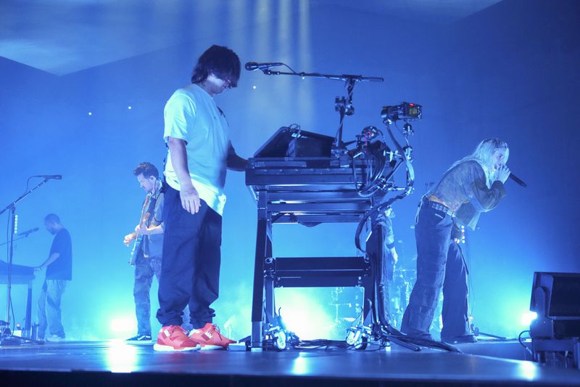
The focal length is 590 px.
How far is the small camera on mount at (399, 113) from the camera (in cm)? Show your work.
Edge pixels: (380, 113), (422, 110)
Actual span ≈ 18.7 cm
Span in the image = √((422 − 380)² + (113 − 110)²) = 42 px
Depth = focal length × actual span ÷ span in the image = 590 × 18.7 ÷ 42 = 262.7 cm
